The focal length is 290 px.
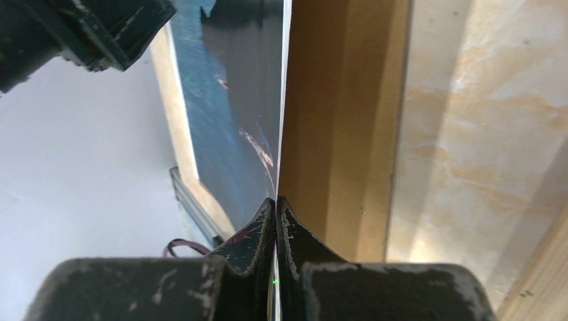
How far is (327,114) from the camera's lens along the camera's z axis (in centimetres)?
15.7

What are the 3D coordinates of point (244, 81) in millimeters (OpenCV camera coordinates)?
(-30, -61, 219)

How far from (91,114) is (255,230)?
48.5 centimetres

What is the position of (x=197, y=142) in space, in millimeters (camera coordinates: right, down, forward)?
(-109, -26, 367)

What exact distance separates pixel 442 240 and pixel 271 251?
8.0cm

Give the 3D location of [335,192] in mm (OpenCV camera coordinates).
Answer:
(30, 18, 172)

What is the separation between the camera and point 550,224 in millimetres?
90

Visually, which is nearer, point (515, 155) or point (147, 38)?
point (515, 155)

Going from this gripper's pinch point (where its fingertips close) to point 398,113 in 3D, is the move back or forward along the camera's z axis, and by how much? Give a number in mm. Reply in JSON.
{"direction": "back", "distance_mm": 26}

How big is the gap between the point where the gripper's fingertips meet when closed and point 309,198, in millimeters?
52

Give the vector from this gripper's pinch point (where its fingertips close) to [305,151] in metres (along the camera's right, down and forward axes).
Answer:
(0.017, -0.027, 0.034)

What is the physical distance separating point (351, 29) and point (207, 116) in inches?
8.43

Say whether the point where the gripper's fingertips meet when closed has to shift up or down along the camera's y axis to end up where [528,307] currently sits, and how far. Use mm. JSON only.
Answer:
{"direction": "down", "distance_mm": 32}

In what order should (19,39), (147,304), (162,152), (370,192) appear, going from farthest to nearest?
(162,152), (19,39), (370,192), (147,304)

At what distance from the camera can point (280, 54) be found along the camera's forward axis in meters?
0.171

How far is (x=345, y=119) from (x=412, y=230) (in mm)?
63

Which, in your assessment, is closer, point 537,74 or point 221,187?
point 537,74

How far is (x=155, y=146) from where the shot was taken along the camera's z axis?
21.66 inches

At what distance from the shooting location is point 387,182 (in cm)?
13.8

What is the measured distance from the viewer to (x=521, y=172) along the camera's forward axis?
0.093 m

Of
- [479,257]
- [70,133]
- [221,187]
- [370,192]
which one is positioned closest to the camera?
[479,257]

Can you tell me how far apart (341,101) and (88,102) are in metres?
0.462

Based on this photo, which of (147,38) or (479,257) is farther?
(147,38)

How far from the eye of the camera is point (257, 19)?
18.3cm

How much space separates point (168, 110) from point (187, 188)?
148 millimetres

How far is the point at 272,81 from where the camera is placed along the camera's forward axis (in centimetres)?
18.5

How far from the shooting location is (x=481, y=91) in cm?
9.5
